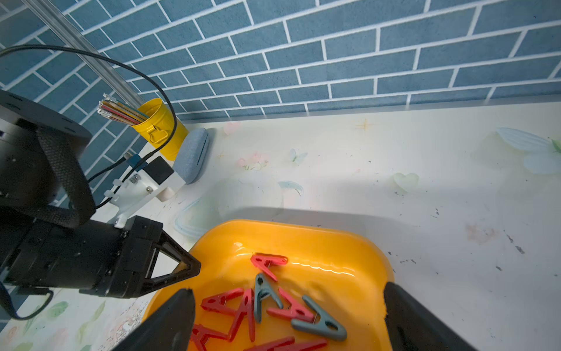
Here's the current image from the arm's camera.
**Drawing a vertical line through the grey clothespin seen at (328, 328), how many of the red clothespin seen at (213, 304) and the grey clothespin seen at (328, 328) lie strictly to its left in the picture: none or one?
1: none 2: one**
2

**Nudge the grey clothespin seen at (328, 328) a little leftward in the picture: are the red clothespin seen at (213, 304) and the grey clothespin seen at (328, 328) then closer together or further apart?
1: closer together 2: further apart**
1

